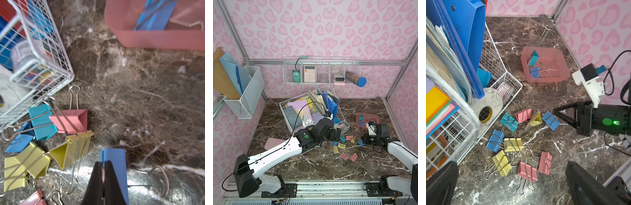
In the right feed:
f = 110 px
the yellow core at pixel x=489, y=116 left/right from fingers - Left: 5.9 cm.
